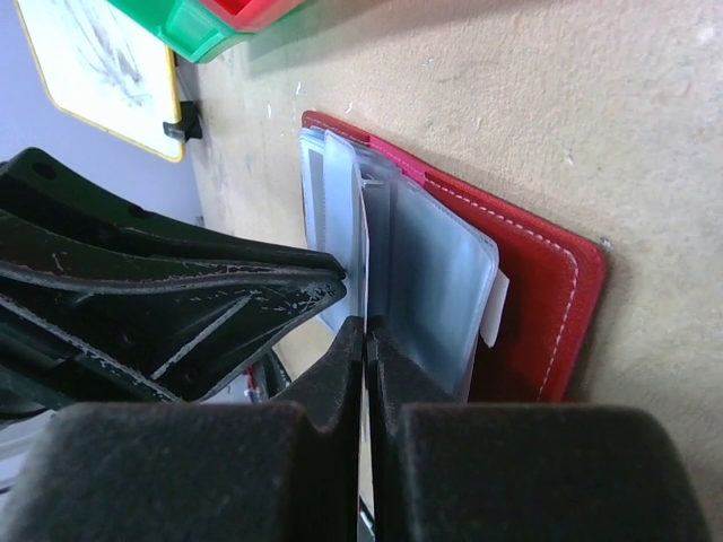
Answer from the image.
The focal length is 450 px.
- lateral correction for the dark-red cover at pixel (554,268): right
